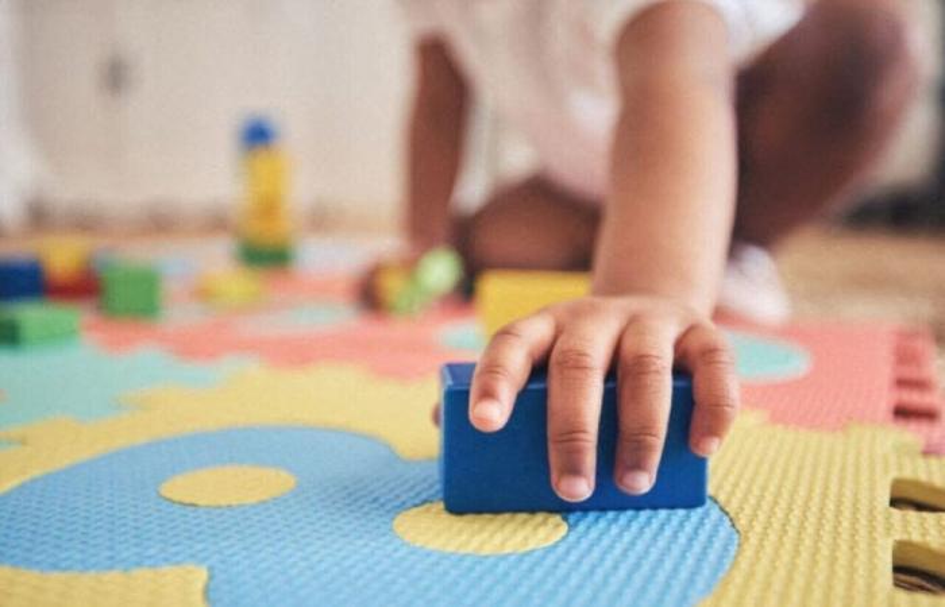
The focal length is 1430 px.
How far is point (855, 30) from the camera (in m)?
0.83
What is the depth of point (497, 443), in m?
0.49
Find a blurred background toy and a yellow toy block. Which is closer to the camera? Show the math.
Blurred background toy: at (265, 198), depth ≈ 116.1 cm
Yellow toy block: at (523, 294), depth ≈ 72.3 cm
Comparison: 72.3 < 116.1
Closer: yellow toy block
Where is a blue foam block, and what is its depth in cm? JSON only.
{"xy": [527, 455], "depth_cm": 49.3}
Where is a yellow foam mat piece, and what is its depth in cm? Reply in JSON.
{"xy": [478, 530], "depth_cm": 48.8}
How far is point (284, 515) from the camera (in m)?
0.50
